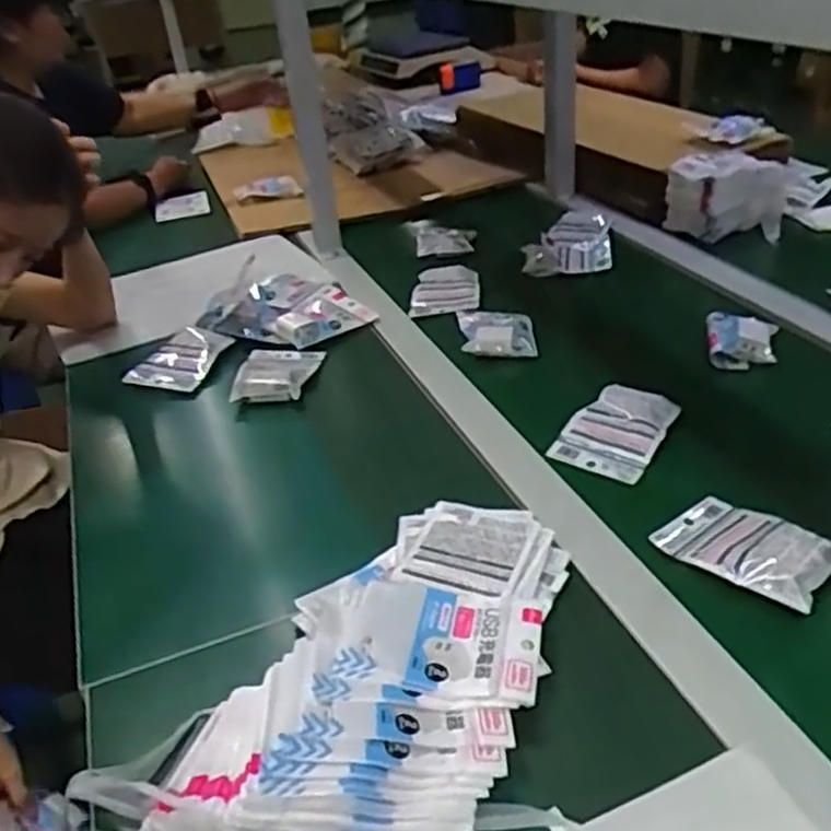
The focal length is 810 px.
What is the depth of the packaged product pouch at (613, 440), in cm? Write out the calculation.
Opposite edges: (639, 390), (589, 472)
True span ~ 10.0 cm
Span in the image = sqrt((639 - 589)**2 + (472 - 390)**2) = 96 px
Depth = focal length * true span / span in the image = 810 * 10.0 / 96 = 84.4 cm
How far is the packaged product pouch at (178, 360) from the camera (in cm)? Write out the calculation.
Opposite edges: (122, 381), (234, 339)
True span ~ 15.4 cm
Span in the image = sqrt((234 - 122)**2 + (381 - 339)**2) = 120 px
Depth = focal length * true span / span in the image = 810 * 15.4 / 120 = 104.0 cm
